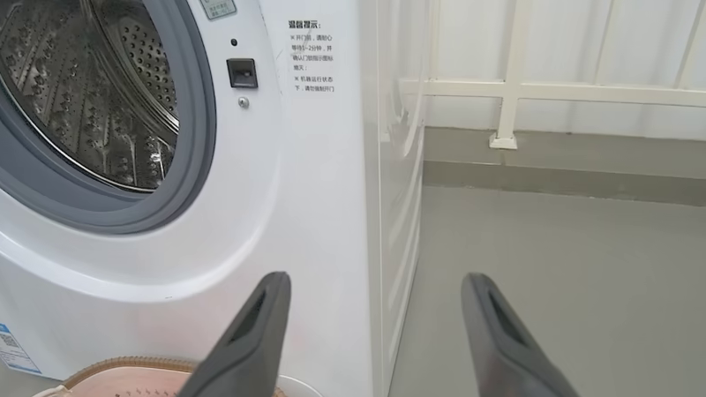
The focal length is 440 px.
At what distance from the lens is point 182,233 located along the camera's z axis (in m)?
0.431

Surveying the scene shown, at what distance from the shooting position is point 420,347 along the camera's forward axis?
659mm

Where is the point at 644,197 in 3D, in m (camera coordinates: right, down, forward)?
(0.700, -0.003, 1.030)

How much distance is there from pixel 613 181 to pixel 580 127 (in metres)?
0.250

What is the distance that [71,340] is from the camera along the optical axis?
1.803 feet

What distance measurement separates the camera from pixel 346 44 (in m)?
0.284

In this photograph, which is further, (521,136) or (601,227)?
(521,136)

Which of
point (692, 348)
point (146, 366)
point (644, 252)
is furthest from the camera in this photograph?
point (644, 252)

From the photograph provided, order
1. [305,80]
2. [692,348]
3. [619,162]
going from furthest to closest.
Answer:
[619,162], [692,348], [305,80]

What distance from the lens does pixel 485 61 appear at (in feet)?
3.652

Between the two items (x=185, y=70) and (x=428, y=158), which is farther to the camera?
(x=428, y=158)

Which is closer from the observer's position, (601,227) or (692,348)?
(692,348)

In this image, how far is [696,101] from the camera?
1.008 meters

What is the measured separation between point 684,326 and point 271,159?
70.7cm

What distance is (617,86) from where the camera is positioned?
1.044m

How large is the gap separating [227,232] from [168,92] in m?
0.420

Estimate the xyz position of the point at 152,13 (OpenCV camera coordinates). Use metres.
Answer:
(-0.145, -0.133, 0.318)

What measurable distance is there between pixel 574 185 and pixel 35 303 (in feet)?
3.566

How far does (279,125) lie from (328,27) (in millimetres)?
90

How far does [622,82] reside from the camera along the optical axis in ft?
3.512

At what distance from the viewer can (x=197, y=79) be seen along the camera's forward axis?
33.9 cm

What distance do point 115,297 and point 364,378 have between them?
29.0cm

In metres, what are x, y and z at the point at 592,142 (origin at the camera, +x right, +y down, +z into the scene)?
(0.650, -0.152, 1.179)
